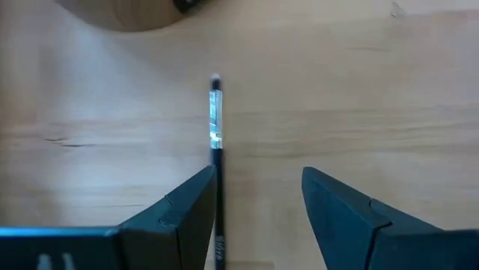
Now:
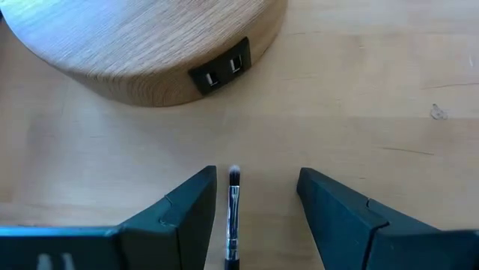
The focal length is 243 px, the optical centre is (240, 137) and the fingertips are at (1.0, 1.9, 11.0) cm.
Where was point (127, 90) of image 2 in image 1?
[113, 9]
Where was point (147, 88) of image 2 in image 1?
[132, 6]
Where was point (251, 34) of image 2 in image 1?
out of view
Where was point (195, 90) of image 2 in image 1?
[173, 6]
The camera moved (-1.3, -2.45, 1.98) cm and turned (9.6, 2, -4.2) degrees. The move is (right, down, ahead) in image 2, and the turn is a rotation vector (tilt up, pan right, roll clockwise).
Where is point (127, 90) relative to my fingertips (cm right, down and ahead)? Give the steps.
In image 1: (113, 9)
Lens distortion: small
Without the rotation = (113, 9) rotated by (-9.6, -2, 4.2) degrees = (120, 47)
Shift in y = 47 - 90 = -43 px
Pixels from centre = 47 - 137 = -90 px
Depth = (focal length * move down - pixels from centre * move ahead) / shift = (243 * (-2.45) - (-90) * 1.98) / (-43) = (-595.35 - (-178.2)) / (-43) = -417.15 / (-43) = 9.7 cm
Right of the camera = (x - centre x) * depth / focal length = (127 - 240) * 9.7 / 243 = -4.5 cm
Down from the camera = (y - centre y) * depth / focal length = (90 - 137) * 9.7 / 243 = -1.9 cm
From the fingertips = (right, down, depth) - fingertips = (-4.5, -1.9, 9.7) - (1.0, 1.9, 11.0) = (-5.5, -3.8, -1.3) cm
If I closed now, would that point be between the fingertips? no
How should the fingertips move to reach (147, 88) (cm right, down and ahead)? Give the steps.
In image 1: (132, 6)
Lens distortion: small
Without the rotation = (132, 6) rotated by (-9.6, -2, 4.2) degrees = (138, 46)
Shift in y = 46 - 88 = -42 px
Pixels from centre = 46 - 137 = -91 px
Depth = (focal length * move down - pixels from centre * move ahead) / shift = (243 * (-2.45) - (-91) * 1.98) / (-42) = (-595.35 - (-180.18)) / (-42) = -415.17 / (-42) = 9.9 cm
Right of the camera = (x - centre x) * depth / focal length = (147 - 240) * 9.9 / 243 = -3.8 cm
Down from the camera = (y - centre y) * depth / focal length = (88 - 137) * 9.9 / 243 = -2.0 cm
From the fingertips = (right, down, depth) - fingertips = (-3.8, -2.0, 9.9) - (1.0, 1.9, 11.0) = (-4.8, -3.9, -1.1) cm
If I closed now, would that point be between the fingertips? no
